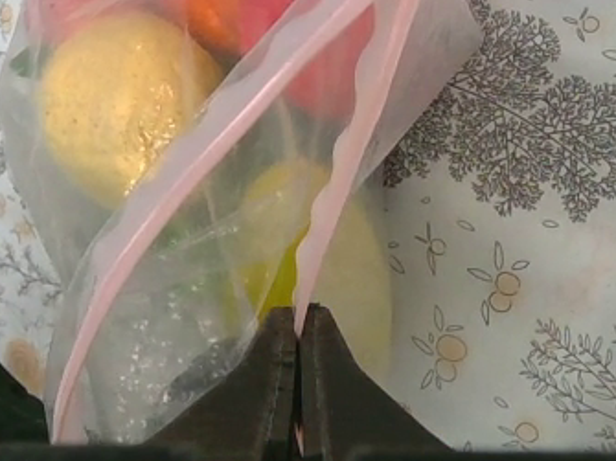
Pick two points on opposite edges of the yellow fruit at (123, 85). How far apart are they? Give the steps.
Actual size ≈ 6.4 cm
Endpoints: (57, 159), (176, 28)
Size in the image = √((176 - 57)² + (159 - 28)²) = 177 px
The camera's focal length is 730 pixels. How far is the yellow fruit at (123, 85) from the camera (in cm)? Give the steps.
Depth = focal length × actual size / size in the image = 730 × 6.4 / 177 = 26.4 cm
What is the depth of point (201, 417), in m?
0.09
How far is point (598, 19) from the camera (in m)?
0.25
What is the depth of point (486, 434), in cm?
28.8
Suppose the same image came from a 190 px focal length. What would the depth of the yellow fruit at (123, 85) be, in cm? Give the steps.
Depth = focal length × actual size / size in the image = 190 × 6.4 / 177 = 6.9 cm
